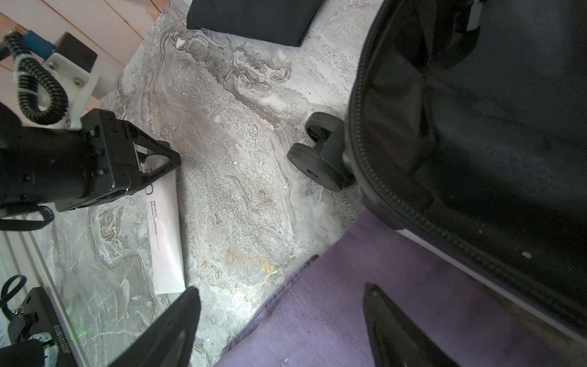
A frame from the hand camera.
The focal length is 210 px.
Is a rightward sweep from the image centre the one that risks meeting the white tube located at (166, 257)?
no
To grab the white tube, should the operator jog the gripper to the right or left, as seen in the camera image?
left
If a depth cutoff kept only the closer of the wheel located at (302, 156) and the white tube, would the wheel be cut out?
no
